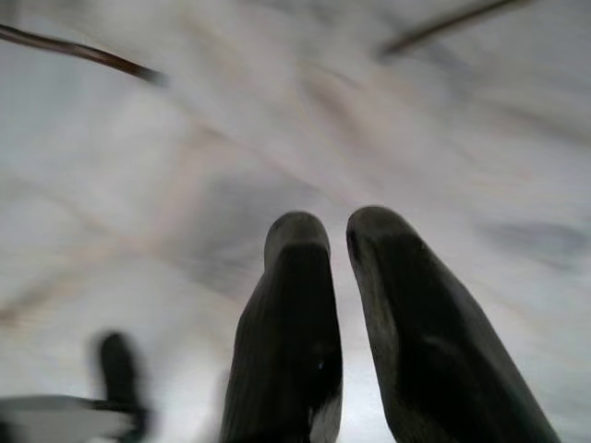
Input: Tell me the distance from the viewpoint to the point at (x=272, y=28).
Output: 76.2 cm.
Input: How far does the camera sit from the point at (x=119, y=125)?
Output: 71.8 cm.
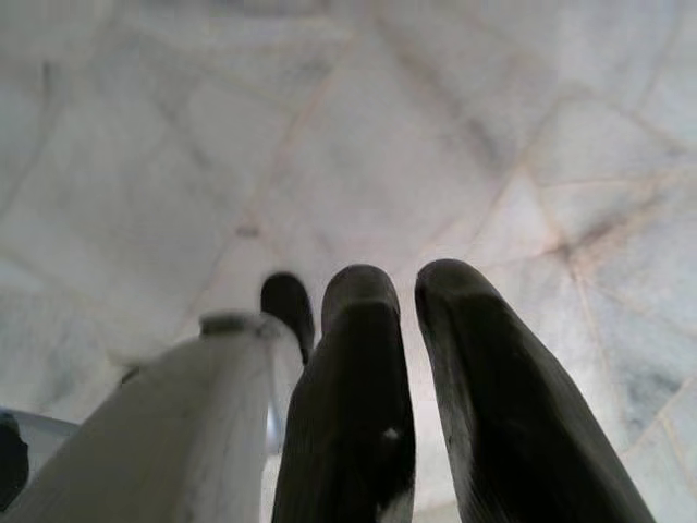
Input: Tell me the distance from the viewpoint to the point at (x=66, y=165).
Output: 63.8 cm.
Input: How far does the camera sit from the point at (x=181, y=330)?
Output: 64.1 cm.
